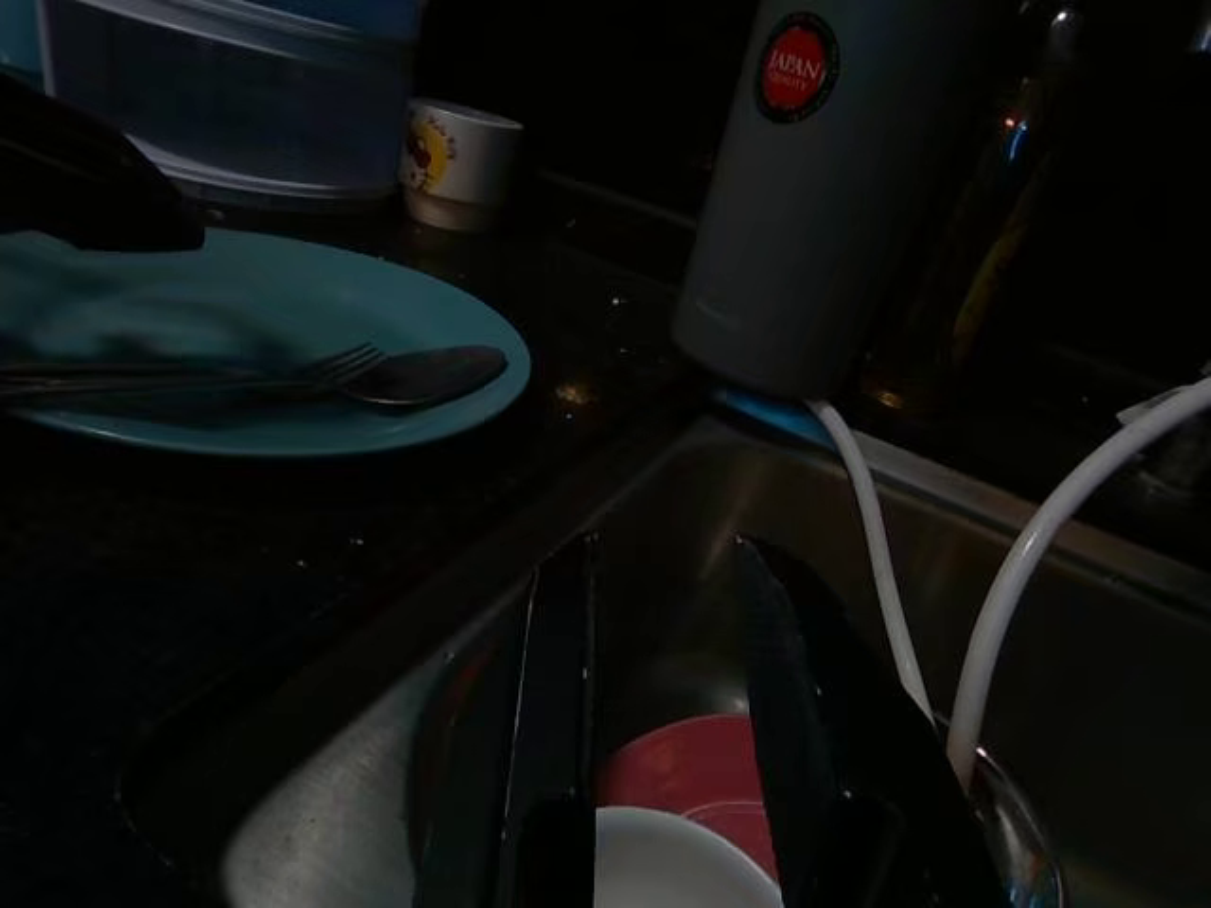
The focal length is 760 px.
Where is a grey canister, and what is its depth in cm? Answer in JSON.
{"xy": [856, 93], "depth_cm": 36.5}
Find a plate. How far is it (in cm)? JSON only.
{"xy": [258, 297], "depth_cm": 34.1}
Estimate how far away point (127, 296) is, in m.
0.30
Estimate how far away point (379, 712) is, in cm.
20.1
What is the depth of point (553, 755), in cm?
7.0
